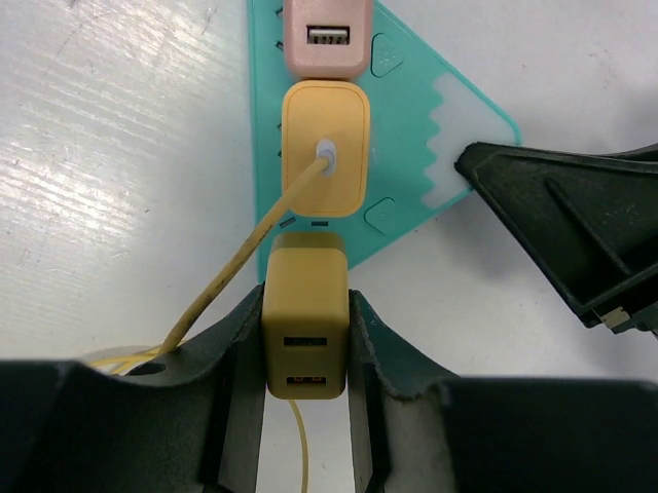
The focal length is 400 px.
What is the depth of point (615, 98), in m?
0.248
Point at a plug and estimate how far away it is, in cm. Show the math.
Location: (327, 33)
Opposite edges: (284, 39), (370, 39)
Apparent size = 370 − 284 = 86 px
True size ≈ 2.5 cm
Distance from the camera = focal length × true size / apparent size = 400 × 2.5 / 86 = 11.6 cm
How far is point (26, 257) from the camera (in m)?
0.181
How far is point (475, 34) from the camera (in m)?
0.209
